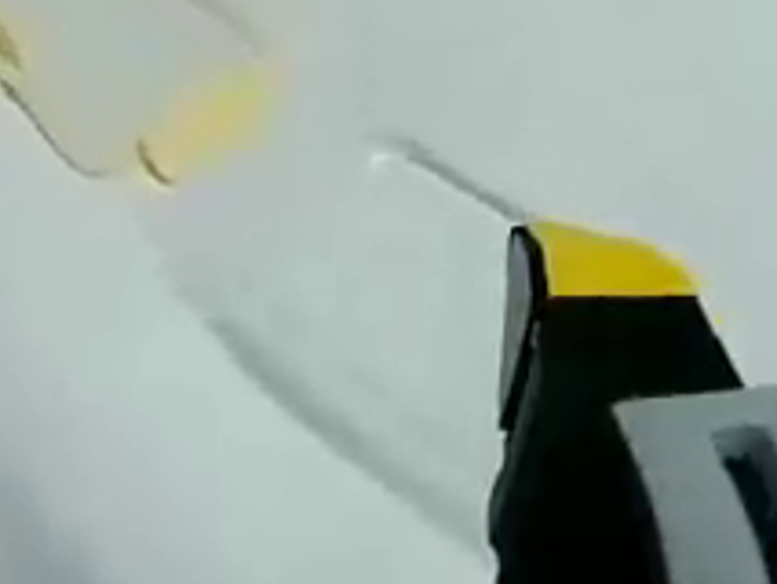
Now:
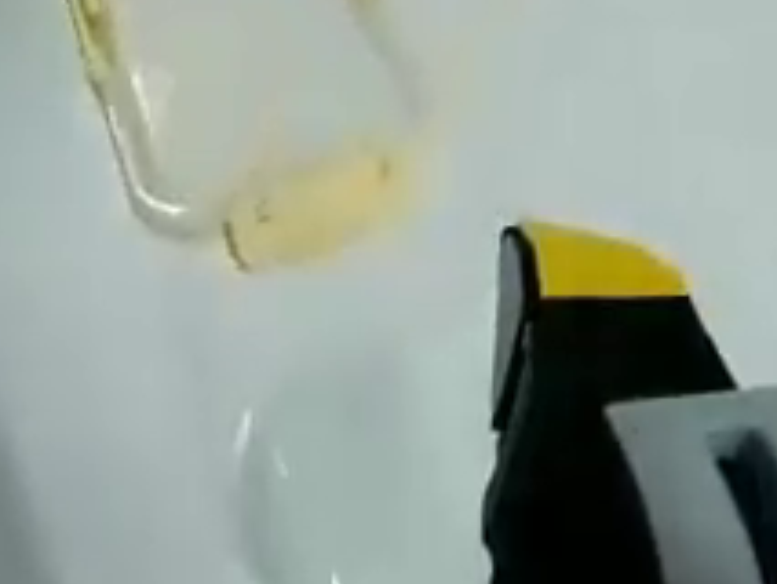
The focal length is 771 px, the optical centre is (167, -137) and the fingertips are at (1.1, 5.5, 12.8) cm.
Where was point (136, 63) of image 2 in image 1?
[37, 66]
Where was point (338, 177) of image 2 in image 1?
[215, 106]
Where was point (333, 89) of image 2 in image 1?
[193, 48]
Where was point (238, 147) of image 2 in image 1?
[135, 105]
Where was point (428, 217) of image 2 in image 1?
[296, 120]
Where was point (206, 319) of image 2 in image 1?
[141, 223]
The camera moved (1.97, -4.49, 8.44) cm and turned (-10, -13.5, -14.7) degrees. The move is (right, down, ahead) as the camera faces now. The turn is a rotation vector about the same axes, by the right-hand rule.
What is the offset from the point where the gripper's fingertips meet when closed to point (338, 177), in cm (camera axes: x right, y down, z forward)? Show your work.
Match in image 1: (215, 106)
Lens distortion: too large to triangulate
Depth by eye ≈ 23.1 cm
Right of the camera ≈ 5.5 cm
Down from the camera ≈ 10.2 cm
Offset = (right, down, depth) - fingertips = (5.5, 10.2, 23.1) - (1.1, 5.5, 12.8) = (4.4, 4.7, 10.3) cm
Would closing now pinch that exact spot? no
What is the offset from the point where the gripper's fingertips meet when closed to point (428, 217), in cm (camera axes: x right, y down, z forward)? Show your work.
Match in image 1: (296, 120)
Lens distortion: too large to triangulate
Depth by eye ≈ 21.8 cm
Right of the camera ≈ 8.3 cm
Down from the camera ≈ 11.3 cm
Offset = (right, down, depth) - fingertips = (8.3, 11.3, 21.8) - (1.1, 5.5, 12.8) = (7.2, 5.8, 9.0) cm
Would closing now pinch that exact spot? no
